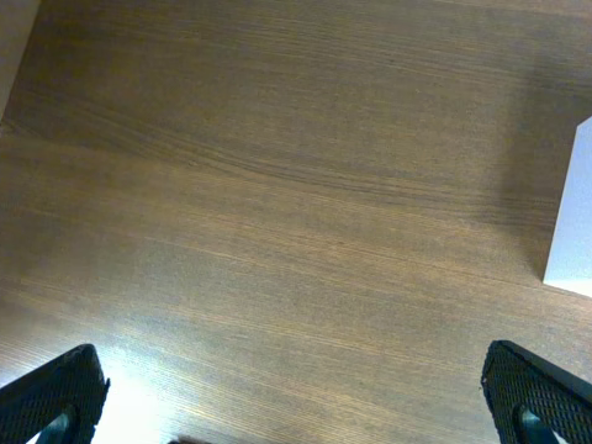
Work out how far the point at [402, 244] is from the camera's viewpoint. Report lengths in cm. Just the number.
46.1
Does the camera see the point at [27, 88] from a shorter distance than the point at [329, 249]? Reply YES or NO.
NO
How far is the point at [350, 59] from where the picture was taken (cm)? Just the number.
51.0
